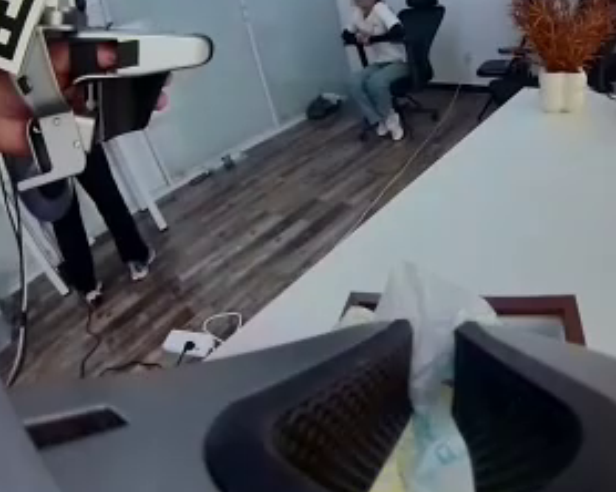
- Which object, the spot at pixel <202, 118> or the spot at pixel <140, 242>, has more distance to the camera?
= spot at pixel <202, 118>
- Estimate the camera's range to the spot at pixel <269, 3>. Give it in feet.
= 8.8
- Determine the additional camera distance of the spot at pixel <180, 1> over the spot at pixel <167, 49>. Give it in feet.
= 6.9
